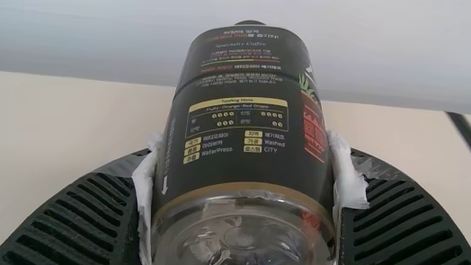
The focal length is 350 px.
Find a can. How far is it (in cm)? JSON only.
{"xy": [244, 230], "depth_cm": 9.4}
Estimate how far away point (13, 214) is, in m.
0.194
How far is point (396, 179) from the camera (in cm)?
9.6
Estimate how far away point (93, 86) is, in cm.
28.5
